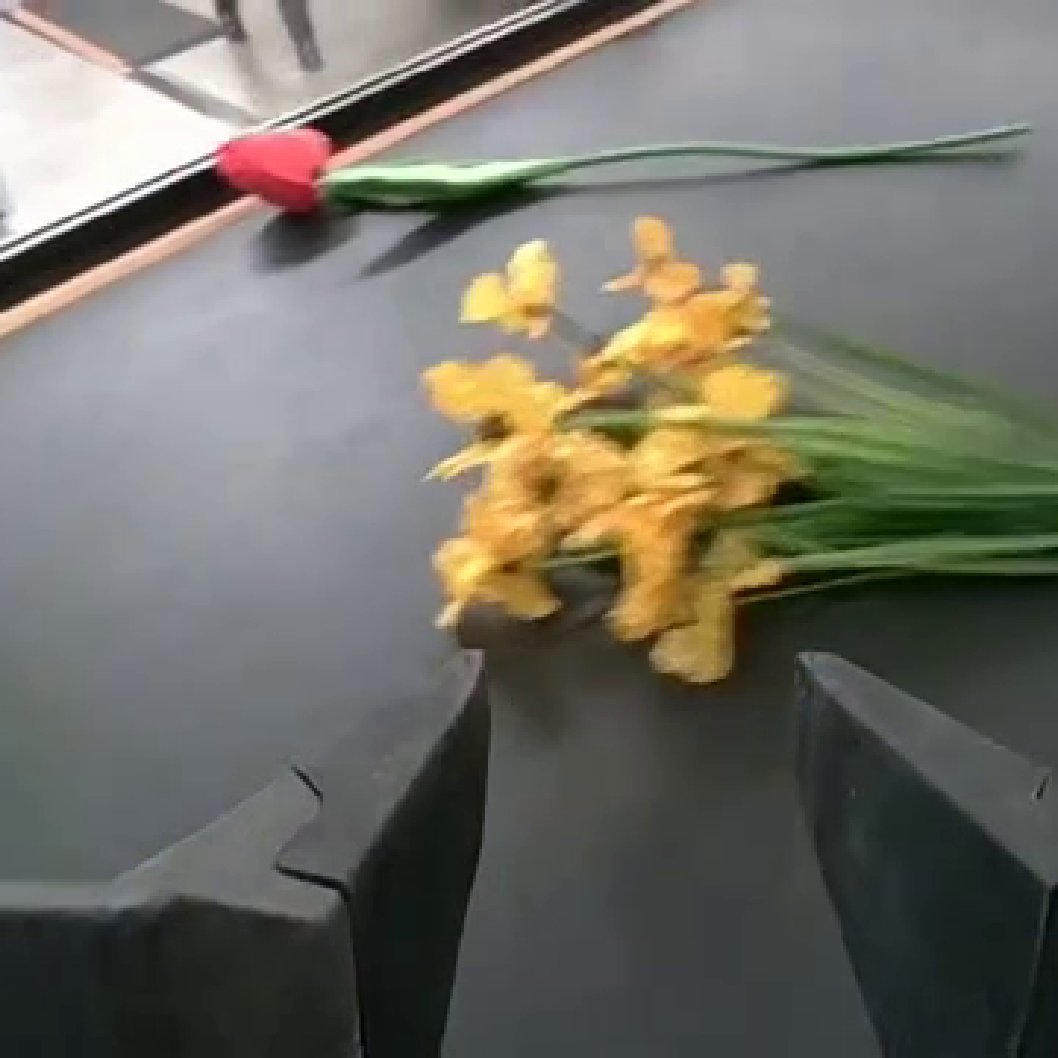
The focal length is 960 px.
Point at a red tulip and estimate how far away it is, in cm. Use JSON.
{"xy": [274, 163], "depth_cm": 40.7}
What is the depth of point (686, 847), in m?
0.189
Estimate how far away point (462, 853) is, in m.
0.091
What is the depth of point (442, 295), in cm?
35.9
